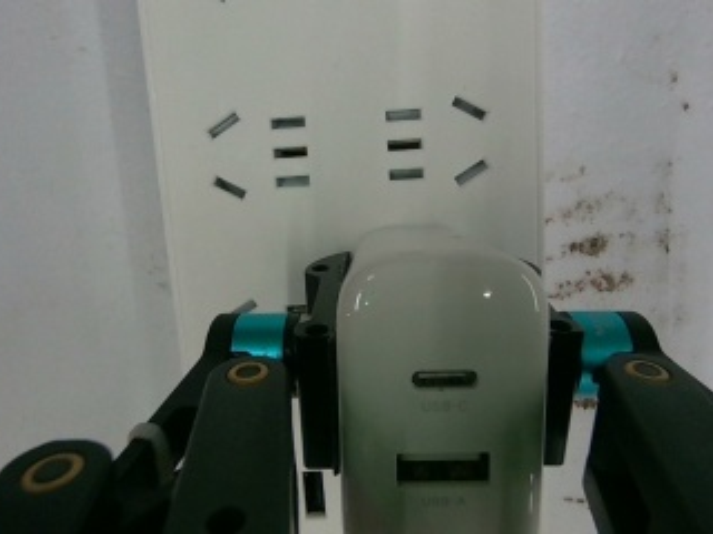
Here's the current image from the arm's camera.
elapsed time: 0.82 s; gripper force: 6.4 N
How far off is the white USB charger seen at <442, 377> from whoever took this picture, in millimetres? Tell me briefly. About 71 mm.
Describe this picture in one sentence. A robot gripper with black and teal fingers holds a white USB charger in front of a white panel of power outlets on a stained wall.
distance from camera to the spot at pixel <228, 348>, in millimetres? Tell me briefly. Close to 83 mm.
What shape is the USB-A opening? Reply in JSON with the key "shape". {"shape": "rectangle"}
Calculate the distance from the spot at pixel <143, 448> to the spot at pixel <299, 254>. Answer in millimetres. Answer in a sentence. It's about 55 mm.
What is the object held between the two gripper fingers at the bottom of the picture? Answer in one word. Charger
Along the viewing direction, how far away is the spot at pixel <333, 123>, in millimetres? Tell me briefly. Close to 106 mm.
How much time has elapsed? 0.82 s has elapsed
